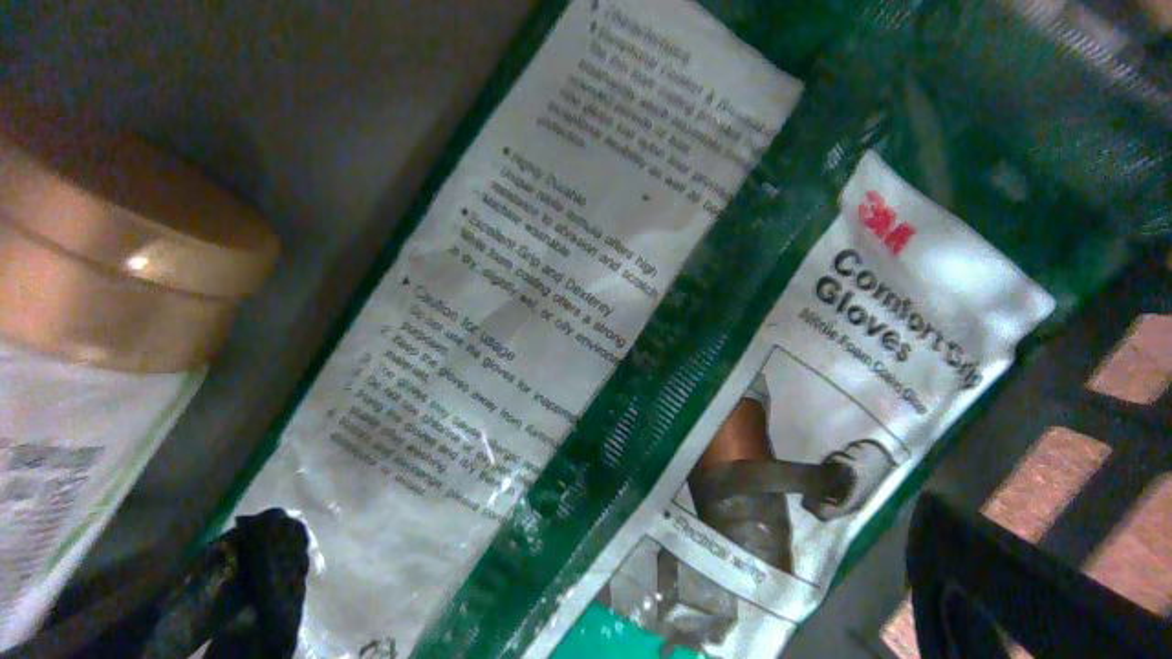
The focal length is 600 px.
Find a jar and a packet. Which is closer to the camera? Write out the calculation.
Jar: pixel (136, 253), depth ≈ 9.4 cm
Packet: pixel (453, 456), depth ≈ 12.7 cm
Comparison: 9.4 < 12.7
Closer: jar
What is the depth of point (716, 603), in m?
0.130
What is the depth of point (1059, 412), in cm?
13.2
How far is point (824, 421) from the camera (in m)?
0.130
